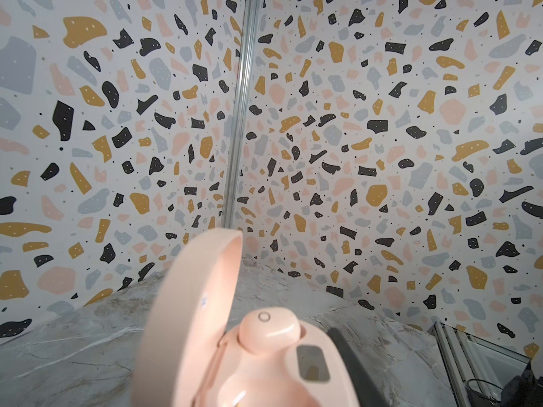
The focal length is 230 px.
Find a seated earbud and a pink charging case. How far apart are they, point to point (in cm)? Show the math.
Seated earbud: at (270, 329), depth ≈ 7.7 cm
Pink charging case: at (193, 366), depth ≈ 6.3 cm
Difference across the image ≈ 2.1 cm
Depth difference = 7.7 - 6.3 = 1.4 cm
Distance = √(difference across the image² + depth difference²) = √(2.1² + 1.4²) = 2.5 cm
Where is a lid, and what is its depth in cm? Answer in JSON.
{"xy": [173, 373], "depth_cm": 5.3}
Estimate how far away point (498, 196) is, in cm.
56.3
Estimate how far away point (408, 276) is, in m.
0.669
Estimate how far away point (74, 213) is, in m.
0.437
